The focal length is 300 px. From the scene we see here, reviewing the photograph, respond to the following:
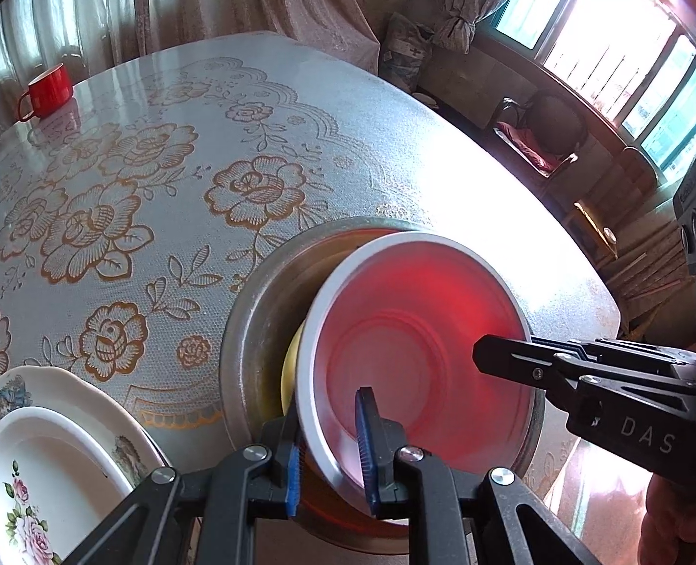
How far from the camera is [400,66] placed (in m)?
1.959

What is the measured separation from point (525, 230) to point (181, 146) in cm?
39.1

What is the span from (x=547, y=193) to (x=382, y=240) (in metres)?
2.133

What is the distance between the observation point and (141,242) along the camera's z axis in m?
0.191

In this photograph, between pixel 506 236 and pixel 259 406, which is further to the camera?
pixel 506 236

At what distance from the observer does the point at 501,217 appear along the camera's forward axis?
1.001 ft

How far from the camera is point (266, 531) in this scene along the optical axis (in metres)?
0.118

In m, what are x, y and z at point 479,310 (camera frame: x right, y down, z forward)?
(0.065, 0.013, 0.140)

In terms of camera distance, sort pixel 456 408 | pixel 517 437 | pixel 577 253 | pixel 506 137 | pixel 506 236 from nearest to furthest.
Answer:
pixel 517 437
pixel 456 408
pixel 506 236
pixel 577 253
pixel 506 137

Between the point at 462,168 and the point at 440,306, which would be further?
the point at 462,168

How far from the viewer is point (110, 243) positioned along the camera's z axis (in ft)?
0.604

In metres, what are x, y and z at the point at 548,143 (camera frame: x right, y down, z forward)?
(1.366, -0.989, 1.561)

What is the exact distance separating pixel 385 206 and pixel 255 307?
172 millimetres

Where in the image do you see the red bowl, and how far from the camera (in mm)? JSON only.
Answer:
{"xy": [423, 366], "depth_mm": 153}

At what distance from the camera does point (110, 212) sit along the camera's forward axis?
0.198 meters

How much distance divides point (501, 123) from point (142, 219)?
198.8 centimetres

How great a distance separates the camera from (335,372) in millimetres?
142

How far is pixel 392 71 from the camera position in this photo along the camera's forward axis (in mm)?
1996
